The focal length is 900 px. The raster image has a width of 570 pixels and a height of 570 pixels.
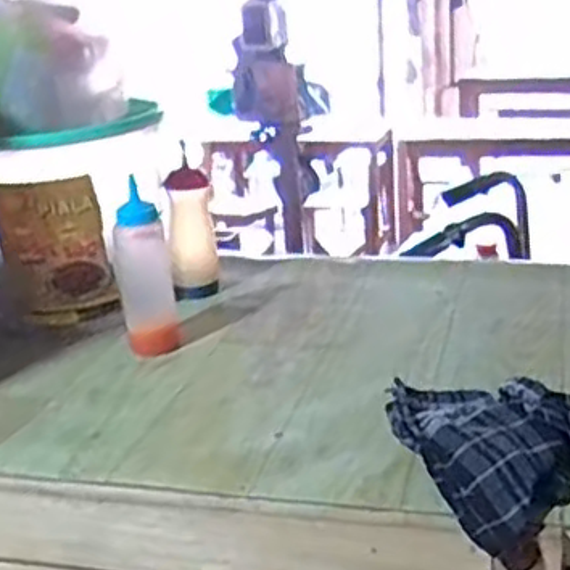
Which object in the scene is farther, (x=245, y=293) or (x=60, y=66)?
(x=245, y=293)

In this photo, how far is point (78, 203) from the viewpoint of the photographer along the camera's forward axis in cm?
100.3

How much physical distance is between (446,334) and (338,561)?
34.7 cm

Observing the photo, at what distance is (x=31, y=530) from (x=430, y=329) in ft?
1.511

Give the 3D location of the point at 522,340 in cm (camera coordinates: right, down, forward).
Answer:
(25.9, 6.1, 96.5)

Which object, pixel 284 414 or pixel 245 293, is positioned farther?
pixel 245 293

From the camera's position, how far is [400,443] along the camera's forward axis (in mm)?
769

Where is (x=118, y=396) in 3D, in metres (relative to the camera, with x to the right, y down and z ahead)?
(-0.161, 0.109, 0.894)

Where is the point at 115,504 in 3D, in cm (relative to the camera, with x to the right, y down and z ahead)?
(-14.0, 18.2, 76.1)

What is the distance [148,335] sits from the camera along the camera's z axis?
1.009 meters

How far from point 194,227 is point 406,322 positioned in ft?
0.960

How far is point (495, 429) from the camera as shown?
734 millimetres

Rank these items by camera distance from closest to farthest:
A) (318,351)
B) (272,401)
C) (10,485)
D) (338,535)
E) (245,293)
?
(338,535) < (10,485) < (272,401) < (318,351) < (245,293)

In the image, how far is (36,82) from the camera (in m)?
0.956

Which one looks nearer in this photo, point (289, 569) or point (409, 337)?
point (289, 569)

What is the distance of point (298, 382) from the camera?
90.9 cm

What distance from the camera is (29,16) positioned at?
935mm

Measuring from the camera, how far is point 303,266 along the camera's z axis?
1.207 meters

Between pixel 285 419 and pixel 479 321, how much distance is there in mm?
288

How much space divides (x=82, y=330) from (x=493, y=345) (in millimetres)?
477

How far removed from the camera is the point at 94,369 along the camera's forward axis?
100.1cm

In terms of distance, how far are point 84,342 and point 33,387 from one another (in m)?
0.130

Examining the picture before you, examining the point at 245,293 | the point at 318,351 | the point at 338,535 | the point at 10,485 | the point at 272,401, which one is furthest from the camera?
the point at 245,293
